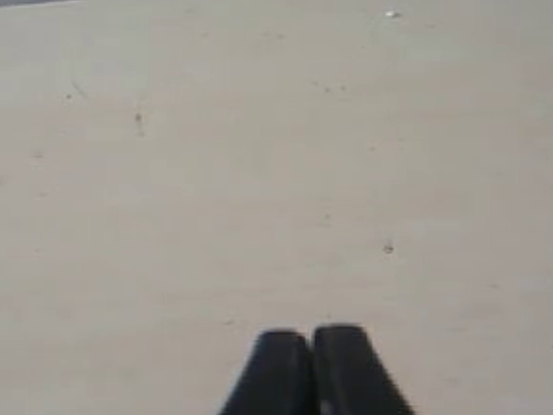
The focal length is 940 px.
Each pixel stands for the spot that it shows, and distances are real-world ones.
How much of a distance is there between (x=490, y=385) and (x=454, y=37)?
0.940 ft

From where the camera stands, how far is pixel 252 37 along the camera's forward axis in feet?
1.99

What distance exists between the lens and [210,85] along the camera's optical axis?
0.56m

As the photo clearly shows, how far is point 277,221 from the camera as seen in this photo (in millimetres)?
448

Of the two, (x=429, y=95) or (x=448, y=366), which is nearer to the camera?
(x=448, y=366)

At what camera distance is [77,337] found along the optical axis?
0.40 metres

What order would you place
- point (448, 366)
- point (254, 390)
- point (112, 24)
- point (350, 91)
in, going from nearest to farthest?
point (254, 390) < point (448, 366) < point (350, 91) < point (112, 24)

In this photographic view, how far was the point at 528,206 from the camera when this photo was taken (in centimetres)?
44.0

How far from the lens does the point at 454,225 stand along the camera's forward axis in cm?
43.3

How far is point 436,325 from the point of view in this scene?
1.260 ft

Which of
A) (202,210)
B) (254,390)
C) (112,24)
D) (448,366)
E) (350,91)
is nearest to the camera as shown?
(254,390)

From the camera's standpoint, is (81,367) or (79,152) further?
(79,152)

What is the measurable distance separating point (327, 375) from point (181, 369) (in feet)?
0.92

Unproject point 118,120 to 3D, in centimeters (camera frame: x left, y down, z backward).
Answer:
(9.0, -5.0, -53.7)

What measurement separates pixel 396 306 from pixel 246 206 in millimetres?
101

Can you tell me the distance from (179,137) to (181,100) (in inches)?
1.59

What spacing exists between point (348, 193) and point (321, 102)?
90mm

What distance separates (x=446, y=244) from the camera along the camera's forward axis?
42.4 centimetres

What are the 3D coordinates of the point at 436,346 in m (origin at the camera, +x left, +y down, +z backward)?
(-0.063, 0.054, -0.374)

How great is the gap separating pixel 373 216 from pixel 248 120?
0.11 m

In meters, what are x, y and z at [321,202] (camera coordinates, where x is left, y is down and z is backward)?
(-0.022, -0.002, -0.457)

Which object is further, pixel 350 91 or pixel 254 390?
pixel 350 91

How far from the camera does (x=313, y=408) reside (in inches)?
3.89
